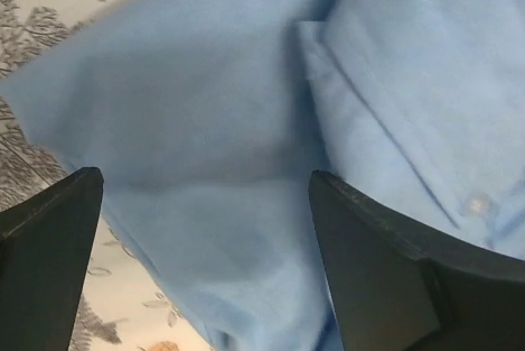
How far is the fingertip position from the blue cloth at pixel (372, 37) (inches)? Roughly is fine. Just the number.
3
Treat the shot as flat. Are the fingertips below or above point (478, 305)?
above
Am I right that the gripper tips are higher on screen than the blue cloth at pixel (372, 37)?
no
